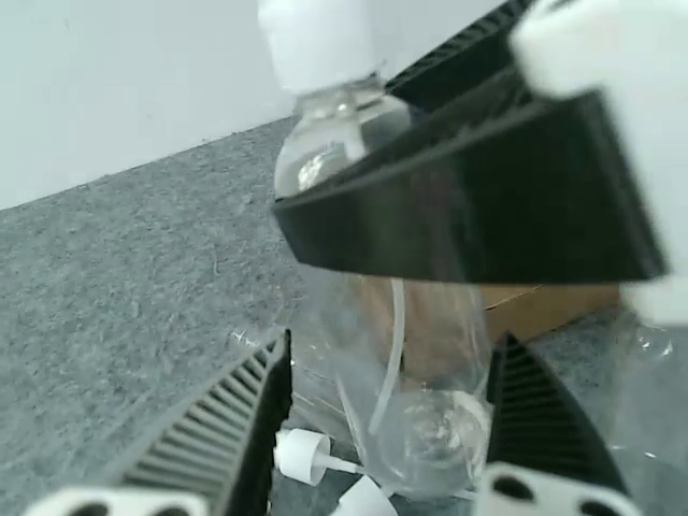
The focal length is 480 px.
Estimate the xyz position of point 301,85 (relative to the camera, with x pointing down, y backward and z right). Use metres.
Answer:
(-0.037, -0.101, -0.009)

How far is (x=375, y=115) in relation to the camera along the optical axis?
106 mm

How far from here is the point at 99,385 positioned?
0.289m

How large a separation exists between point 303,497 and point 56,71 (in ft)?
1.295

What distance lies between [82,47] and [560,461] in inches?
18.10

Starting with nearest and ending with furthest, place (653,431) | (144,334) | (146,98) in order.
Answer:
(653,431), (144,334), (146,98)

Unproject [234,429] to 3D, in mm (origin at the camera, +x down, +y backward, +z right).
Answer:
(31, -89, -20)

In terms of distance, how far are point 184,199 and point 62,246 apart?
98mm

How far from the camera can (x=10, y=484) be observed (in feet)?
0.833

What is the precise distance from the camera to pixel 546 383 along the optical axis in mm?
99

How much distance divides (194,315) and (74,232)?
0.147 meters

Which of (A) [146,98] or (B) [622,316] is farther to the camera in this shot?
(A) [146,98]

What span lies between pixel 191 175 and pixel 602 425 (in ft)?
1.126

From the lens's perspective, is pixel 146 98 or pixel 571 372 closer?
pixel 571 372

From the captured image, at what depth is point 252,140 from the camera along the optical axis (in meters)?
0.432

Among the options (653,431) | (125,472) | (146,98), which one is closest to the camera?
(125,472)

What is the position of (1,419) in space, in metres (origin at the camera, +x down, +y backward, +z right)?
(0.092, -0.281, -0.198)

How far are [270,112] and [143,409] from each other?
0.332 m

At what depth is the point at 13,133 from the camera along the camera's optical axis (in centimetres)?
42.8

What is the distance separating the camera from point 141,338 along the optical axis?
1.010ft

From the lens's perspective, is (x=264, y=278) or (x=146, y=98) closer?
(x=264, y=278)

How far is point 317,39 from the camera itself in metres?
0.096

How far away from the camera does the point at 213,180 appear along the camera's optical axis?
1.323ft
